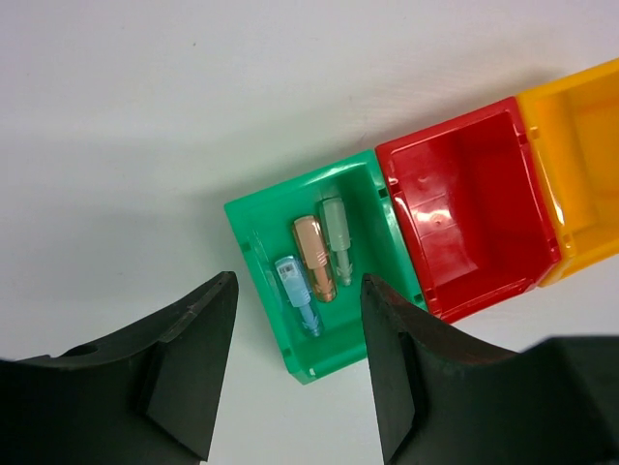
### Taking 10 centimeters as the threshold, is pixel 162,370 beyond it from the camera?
no

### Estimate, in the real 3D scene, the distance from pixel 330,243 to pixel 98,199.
21.1 centimeters

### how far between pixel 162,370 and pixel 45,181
33.1 centimeters

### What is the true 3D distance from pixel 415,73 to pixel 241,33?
16.4 centimeters

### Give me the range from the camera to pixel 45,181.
32.9 centimeters

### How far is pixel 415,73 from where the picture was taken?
35.3 centimeters

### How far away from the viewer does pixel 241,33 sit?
33.3 centimeters

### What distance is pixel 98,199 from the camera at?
33.5 centimeters

